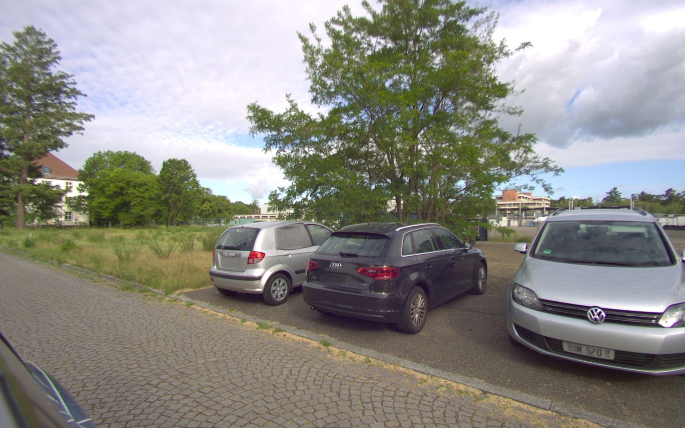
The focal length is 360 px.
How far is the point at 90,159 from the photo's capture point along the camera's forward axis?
79.9m

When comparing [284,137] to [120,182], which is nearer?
[284,137]

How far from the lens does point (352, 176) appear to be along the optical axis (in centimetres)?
1054

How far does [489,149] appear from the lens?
36.8 ft

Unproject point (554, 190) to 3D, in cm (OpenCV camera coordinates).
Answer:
(873, -86, 1431)

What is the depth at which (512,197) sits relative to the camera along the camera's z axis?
550 inches

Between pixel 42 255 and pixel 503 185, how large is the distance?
19753 mm

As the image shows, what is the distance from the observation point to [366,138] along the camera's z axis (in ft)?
37.0

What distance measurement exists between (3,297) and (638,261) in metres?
10.1

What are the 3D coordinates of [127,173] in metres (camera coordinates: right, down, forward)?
(-39.42, -7.25, 67.02)

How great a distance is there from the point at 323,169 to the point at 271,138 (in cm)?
232

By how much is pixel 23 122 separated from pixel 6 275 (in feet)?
188

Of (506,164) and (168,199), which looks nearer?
(506,164)

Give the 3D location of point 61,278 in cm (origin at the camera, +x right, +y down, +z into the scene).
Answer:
(-734, 169, 949)

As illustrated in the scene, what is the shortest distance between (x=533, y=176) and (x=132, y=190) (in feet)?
214

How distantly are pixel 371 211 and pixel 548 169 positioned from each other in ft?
23.4

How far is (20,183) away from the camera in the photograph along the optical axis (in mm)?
51846

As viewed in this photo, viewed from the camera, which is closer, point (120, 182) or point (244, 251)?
point (244, 251)

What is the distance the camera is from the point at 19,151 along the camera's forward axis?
49053 mm

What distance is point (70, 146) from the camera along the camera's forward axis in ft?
175

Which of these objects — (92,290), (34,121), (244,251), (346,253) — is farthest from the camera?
(34,121)

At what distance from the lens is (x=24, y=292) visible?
7469mm

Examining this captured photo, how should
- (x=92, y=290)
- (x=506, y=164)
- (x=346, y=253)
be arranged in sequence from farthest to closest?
(x=506, y=164) → (x=92, y=290) → (x=346, y=253)
